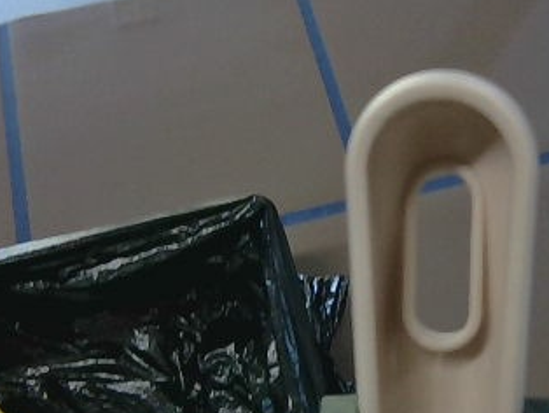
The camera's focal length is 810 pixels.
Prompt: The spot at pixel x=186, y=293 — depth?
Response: About 492 mm.

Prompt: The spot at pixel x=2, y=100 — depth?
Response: About 665 mm.

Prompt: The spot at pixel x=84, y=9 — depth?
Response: About 709 mm.

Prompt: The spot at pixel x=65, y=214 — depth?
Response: About 601 mm.

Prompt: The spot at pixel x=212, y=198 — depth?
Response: About 594 mm.

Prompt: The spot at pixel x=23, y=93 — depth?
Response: About 666 mm.

